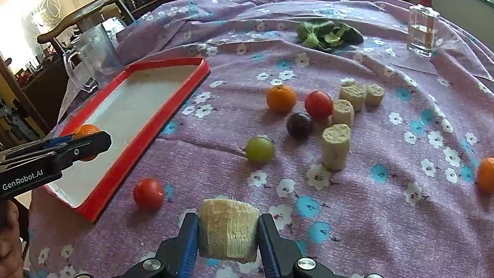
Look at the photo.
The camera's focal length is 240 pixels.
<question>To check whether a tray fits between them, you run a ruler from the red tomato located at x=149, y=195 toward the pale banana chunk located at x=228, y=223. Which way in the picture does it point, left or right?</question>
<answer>Right</answer>
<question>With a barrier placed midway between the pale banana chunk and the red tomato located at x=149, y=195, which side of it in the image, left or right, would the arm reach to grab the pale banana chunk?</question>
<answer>Right</answer>
